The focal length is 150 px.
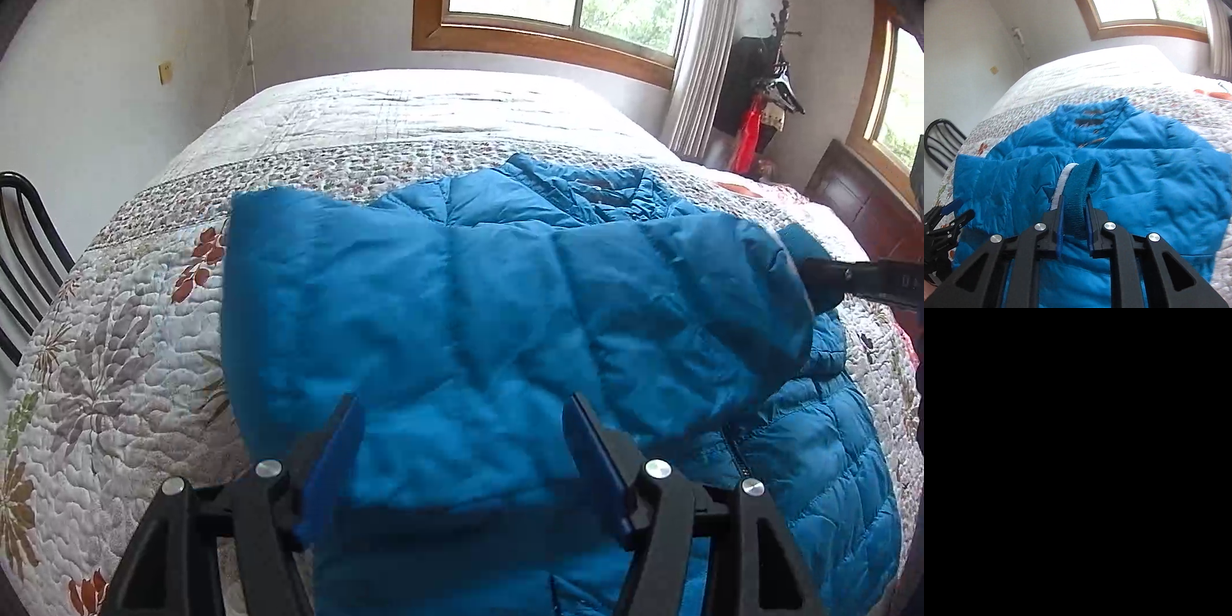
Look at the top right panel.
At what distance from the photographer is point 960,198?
211mm

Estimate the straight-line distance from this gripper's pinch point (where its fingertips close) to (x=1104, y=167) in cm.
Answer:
9.4

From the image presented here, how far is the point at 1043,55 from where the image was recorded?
147.2 cm

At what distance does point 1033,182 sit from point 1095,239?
0.349 ft

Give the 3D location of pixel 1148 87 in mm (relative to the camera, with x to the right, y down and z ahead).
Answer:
(200, -189, 348)

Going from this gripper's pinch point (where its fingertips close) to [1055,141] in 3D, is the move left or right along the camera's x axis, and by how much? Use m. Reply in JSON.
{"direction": "left", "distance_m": 0.044}

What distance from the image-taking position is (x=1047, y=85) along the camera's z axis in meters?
0.599

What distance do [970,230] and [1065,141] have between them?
284 mm

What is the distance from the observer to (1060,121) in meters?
0.318

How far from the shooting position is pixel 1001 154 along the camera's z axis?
1.077ft

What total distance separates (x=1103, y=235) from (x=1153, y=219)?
0.339 ft

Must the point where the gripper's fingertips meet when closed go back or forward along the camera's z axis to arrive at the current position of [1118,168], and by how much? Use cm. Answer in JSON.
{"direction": "forward", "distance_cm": 7.3}

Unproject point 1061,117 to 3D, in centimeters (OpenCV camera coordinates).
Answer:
(-3.7, -8.3, 32.4)

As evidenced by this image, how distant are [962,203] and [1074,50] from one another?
71.17 inches

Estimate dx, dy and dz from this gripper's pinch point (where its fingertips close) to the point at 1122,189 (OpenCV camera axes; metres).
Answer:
(0.060, 0.002, 0.050)

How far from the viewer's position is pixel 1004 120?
0.514 metres

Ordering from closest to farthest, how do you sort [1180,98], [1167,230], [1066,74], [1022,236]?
[1022,236] < [1167,230] < [1180,98] < [1066,74]

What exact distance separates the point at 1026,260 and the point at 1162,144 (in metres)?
0.235

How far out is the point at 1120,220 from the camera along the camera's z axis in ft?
0.493

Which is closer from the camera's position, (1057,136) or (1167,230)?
(1167,230)

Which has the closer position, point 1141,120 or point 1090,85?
point 1141,120

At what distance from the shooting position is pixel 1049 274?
0.429 ft

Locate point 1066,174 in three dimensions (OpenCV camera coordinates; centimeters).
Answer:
(-1.0, 1.8, 12.3)

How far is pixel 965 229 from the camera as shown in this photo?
0.720 feet

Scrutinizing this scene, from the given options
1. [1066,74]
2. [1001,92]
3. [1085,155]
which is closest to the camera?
[1085,155]

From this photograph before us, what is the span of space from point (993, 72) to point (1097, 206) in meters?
1.754

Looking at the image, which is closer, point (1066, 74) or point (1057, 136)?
point (1057, 136)
